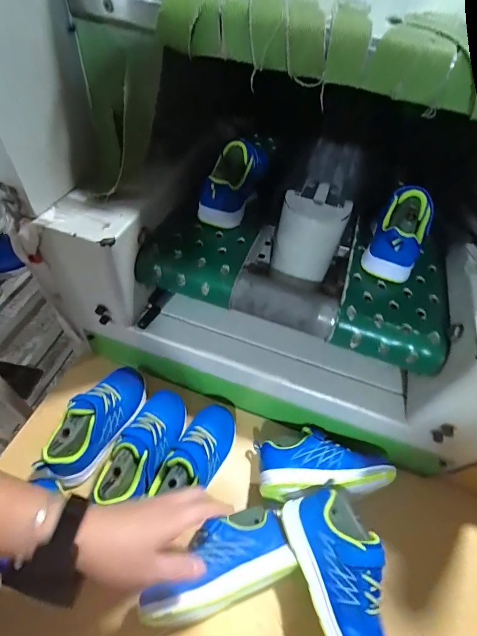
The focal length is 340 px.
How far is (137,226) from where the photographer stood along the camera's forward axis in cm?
44.4

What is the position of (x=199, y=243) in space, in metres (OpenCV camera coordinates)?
(-0.056, -0.107, 0.494)

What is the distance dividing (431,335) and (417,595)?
0.349 metres

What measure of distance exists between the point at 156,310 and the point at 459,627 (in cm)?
58.2

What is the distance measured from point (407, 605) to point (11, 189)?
2.330 feet

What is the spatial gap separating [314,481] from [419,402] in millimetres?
179

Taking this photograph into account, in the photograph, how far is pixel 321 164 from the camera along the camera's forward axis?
0.552 metres

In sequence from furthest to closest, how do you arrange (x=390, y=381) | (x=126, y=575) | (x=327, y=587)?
(x=390, y=381) → (x=327, y=587) → (x=126, y=575)

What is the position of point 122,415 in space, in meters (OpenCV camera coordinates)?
(-0.181, 0.153, 0.538)

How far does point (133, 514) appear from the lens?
1.108 ft

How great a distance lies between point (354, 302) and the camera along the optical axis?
0.447m

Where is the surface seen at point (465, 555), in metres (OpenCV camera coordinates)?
(0.325, 0.340, 0.491)

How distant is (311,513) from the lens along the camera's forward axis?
441 mm

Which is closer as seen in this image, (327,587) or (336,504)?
(327,587)

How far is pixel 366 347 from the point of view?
445 millimetres

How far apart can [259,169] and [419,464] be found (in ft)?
1.709

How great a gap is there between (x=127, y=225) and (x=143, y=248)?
5.0cm

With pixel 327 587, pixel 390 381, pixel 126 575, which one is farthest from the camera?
pixel 390 381

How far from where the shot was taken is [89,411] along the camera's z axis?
0.490m

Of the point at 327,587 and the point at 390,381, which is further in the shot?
the point at 390,381

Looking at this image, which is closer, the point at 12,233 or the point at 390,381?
the point at 12,233

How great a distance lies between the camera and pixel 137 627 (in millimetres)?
421

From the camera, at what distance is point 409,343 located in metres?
0.434
